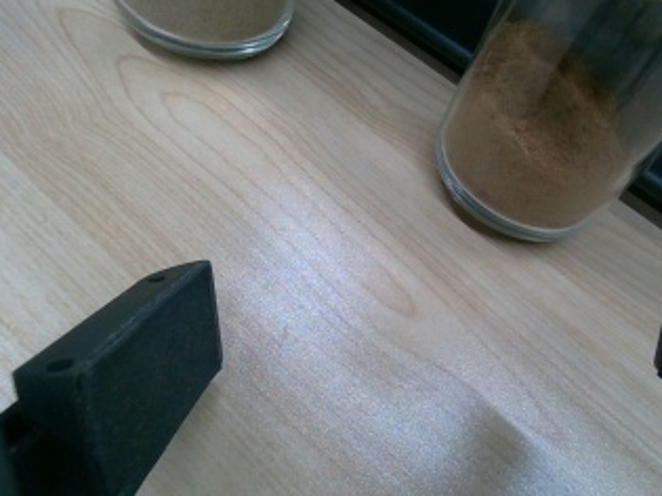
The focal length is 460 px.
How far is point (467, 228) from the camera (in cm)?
14.8
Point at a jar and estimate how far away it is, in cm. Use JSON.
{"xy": [202, 24], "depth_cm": 14.2}
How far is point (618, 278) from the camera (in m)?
0.15
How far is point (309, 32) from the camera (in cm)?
18.7
